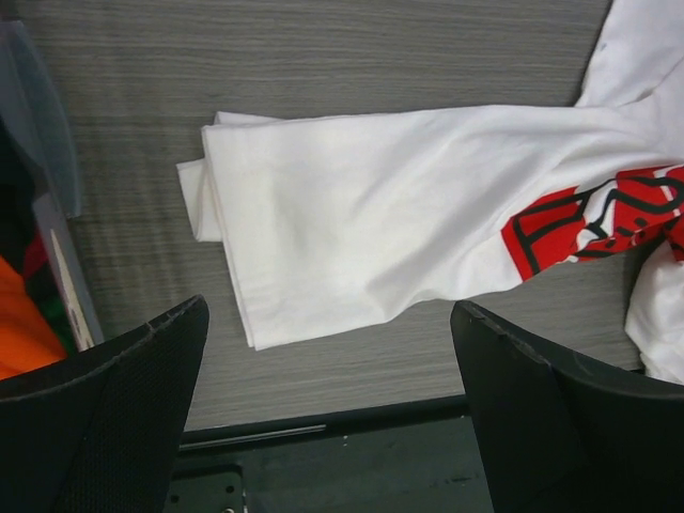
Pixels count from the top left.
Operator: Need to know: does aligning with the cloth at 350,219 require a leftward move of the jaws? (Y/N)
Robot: N
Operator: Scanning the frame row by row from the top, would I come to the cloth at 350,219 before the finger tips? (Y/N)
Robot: Y
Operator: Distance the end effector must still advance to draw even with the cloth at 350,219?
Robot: 5.9 inches
